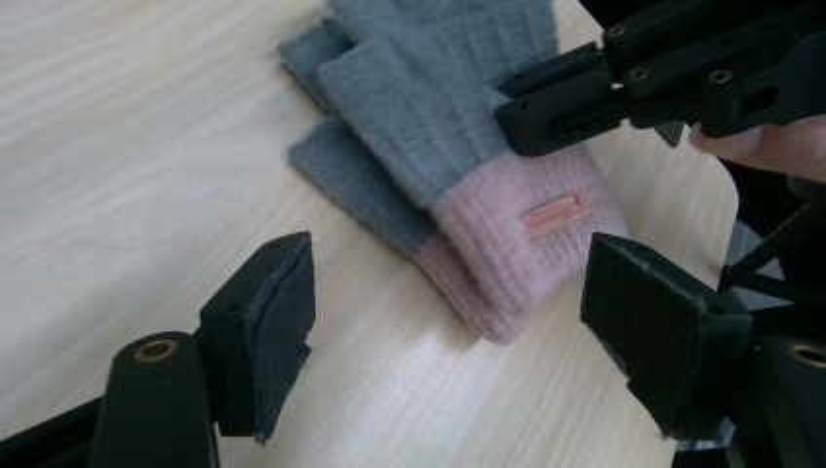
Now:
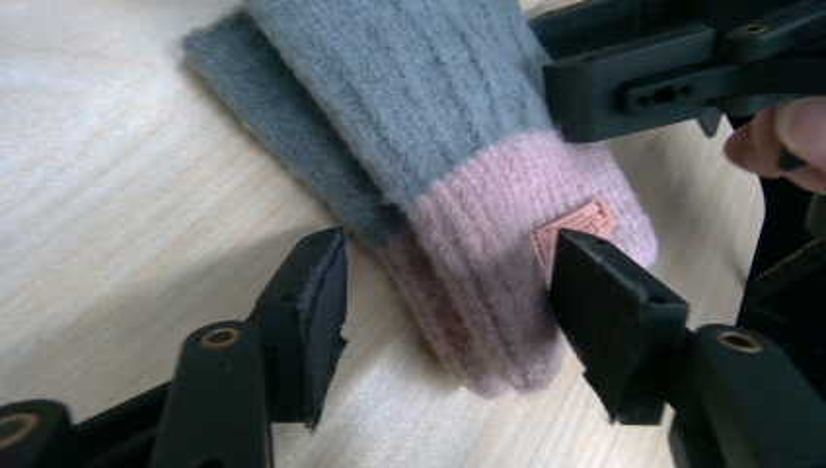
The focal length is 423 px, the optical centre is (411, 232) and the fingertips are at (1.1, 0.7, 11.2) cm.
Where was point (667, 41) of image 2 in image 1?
[578, 88]
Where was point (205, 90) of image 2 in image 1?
[303, 177]
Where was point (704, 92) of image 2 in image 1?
[610, 121]
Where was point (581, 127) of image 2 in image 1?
[529, 150]
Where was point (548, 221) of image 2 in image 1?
[532, 208]
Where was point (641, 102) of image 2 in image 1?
[567, 132]
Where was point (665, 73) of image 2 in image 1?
[580, 109]
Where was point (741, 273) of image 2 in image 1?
[713, 265]
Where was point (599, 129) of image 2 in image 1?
[542, 150]
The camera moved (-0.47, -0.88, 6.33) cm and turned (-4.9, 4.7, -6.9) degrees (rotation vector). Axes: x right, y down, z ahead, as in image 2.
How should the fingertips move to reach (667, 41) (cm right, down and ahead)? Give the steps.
Match in image 1: (578, 88)
Lens distortion: small
Without the rotation = (578, 88) rotated by (4.9, -4.7, 6.9) degrees = (562, 71)
Disparity in x = 562 - 667 = -105 px
Pixels from centre = 562 - 411 = 151 px
Depth = (focal length * move right - pixels from centre * move ahead) / disparity = (423 * (-0.47) - 151 * 6.33) / (-105) = (-198.81 - 955.83) / (-105) = -1154.64 / (-105) = 11.0 cm
Right of the camera = (x - centre x) * depth / focal length = (667 - 411) * 11.0 / 423 = 6.7 cm
Down from the camera = (y - centre y) * depth / focal length = (41 - 232) * 11.0 / 423 = -5.0 cm
From the fingertips = (right, down, depth) - fingertips = (6.7, -5.0, 11.0) - (1.1, 0.7, 11.2) = (5.6, -5.7, -0.2) cm
Between the fingers? no
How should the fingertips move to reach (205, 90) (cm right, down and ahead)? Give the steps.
Match in image 1: (303, 177)
Lens distortion: small
Without the rotation = (303, 177) rotated by (4.9, -4.7, 6.9) degrees = (273, 123)
Disparity in x = 273 - 205 = 68 px
Pixels from centre = 273 - 411 = -138 px
Depth = (focal length * move right - pixels from centre * move ahead) / disparity = (423 * (-0.47) - (-138) * 6.33) / 68 = (-198.81 - (-873.54)) / 68 = 674.73 / 68 = 9.9 cm
Right of the camera = (x - centre x) * depth / focal length = (205 - 411) * 9.9 / 423 = -4.8 cm
Down from the camera = (y - centre y) * depth / focal length = (90 - 232) * 9.9 / 423 = -3.3 cm
From the fingertips = (right, down, depth) - fingertips = (-4.8, -3.3, 9.9) - (1.1, 0.7, 11.2) = (-5.9, -4.0, -1.3) cm
Between the fingers? no
